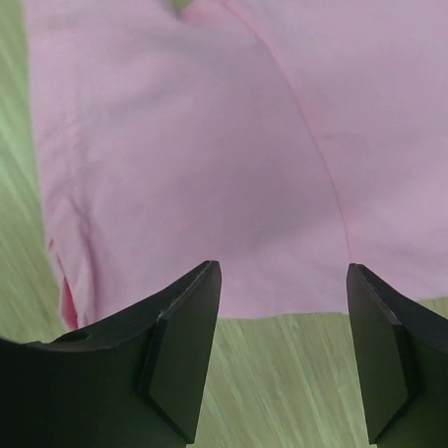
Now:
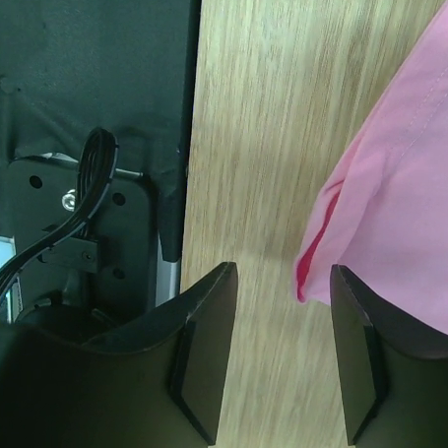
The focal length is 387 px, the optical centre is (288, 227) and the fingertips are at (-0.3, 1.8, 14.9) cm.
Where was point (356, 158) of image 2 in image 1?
[46, 212]
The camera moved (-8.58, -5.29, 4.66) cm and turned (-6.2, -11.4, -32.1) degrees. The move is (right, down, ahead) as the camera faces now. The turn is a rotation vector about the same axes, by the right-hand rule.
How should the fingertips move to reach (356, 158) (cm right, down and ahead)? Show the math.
Match in image 1: (46, 212)
Lens distortion: small
Corrected for the turn = (46, 212) rotated by (6.2, 11.4, 32.1) degrees = (186, 76)
Parallax in x = 186 - 356 = -170 px
Pixels from centre = 186 - 288 = -102 px
Depth = (focal length * move right - pixels from centre * move ahead) / parallax = (387 * (-8.58) - (-102) * 4.66) / (-170) = (-3320.46 - (-475.32)) / (-170) = -2845.14 / (-170) = 16.7 cm
Right of the camera = (x - centre x) * depth / focal length = (356 - 288) * 16.7 / 387 = 2.9 cm
Down from the camera = (y - centre y) * depth / focal length = (158 - 227) * 16.7 / 387 = -3.0 cm
Offset = (right, down, depth) - fingertips = (2.9, -3.0, 16.7) - (-0.3, 1.8, 14.9) = (3.2, -4.8, 1.8) cm
Between the fingers? no
